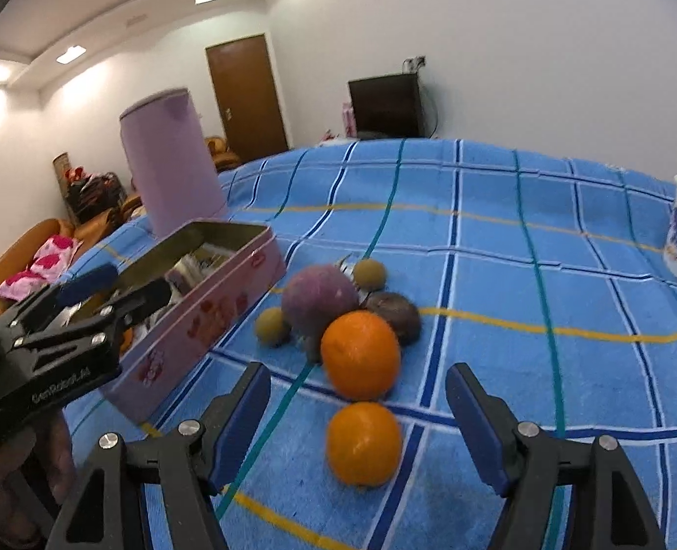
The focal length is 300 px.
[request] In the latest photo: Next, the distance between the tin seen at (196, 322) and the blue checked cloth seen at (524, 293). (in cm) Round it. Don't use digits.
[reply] Twenty-five centimetres.
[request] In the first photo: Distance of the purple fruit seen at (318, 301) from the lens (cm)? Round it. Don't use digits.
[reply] Eighteen centimetres.
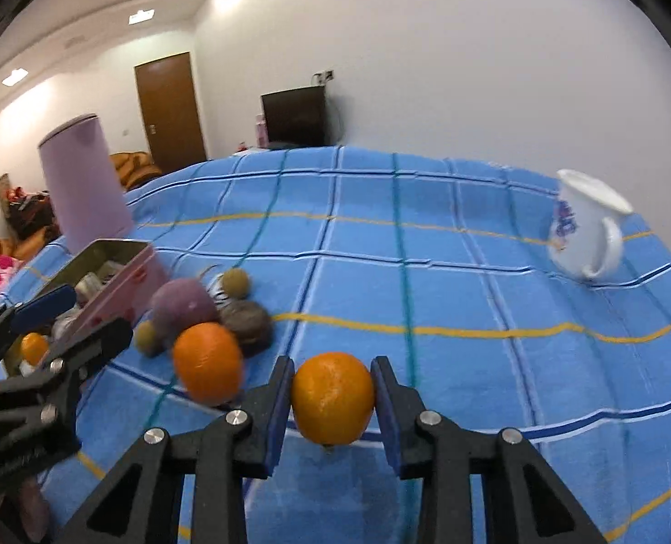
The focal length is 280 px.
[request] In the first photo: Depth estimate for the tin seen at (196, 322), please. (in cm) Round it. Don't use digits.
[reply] Twenty centimetres.
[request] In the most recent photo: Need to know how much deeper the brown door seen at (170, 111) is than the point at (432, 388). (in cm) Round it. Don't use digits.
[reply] Three hundred centimetres.
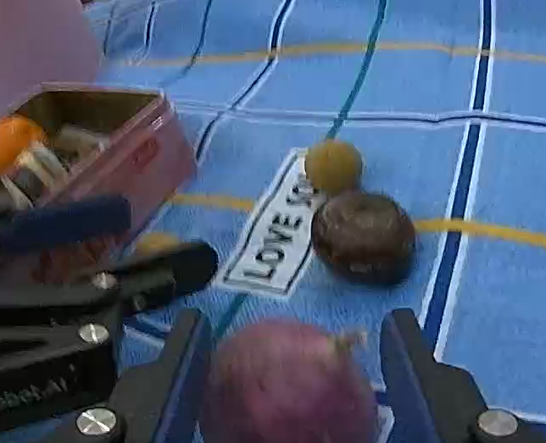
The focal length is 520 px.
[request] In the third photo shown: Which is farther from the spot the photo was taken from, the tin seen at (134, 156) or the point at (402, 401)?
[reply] The tin seen at (134, 156).
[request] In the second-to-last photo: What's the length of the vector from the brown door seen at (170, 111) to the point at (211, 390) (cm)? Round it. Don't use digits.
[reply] Four hundred sixty centimetres.
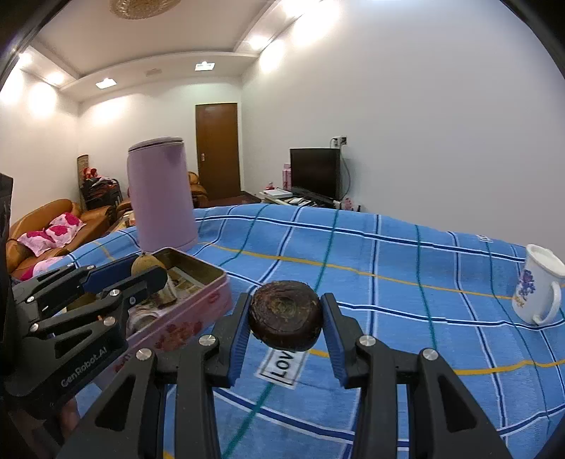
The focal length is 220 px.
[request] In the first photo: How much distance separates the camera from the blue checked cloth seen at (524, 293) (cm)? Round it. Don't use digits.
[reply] Twenty centimetres.
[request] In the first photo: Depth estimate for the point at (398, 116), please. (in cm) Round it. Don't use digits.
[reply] One hundred seventy-two centimetres.
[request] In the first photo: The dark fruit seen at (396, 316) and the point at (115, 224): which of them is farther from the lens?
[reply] The point at (115, 224).
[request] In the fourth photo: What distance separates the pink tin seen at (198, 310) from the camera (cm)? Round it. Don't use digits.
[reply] Twenty-one centimetres.
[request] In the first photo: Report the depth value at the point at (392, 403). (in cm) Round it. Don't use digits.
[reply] Fifteen centimetres.
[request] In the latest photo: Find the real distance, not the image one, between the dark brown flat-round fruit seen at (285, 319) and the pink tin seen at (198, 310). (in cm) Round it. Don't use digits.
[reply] Fifteen centimetres.
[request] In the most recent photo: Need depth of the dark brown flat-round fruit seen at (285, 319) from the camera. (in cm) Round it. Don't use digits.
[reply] Ten centimetres.
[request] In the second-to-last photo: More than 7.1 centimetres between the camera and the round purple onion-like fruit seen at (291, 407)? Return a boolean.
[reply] True
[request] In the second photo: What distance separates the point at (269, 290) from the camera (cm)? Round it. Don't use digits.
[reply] Twenty-three centimetres.
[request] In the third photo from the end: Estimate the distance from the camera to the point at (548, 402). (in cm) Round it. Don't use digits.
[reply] Twelve centimetres.
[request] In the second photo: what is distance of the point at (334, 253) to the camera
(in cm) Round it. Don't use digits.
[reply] Twenty-six centimetres.
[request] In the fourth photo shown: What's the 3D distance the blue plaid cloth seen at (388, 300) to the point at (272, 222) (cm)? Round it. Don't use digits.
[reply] Twenty-six centimetres.
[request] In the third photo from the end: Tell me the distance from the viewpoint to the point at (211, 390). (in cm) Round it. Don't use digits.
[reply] Twelve centimetres.
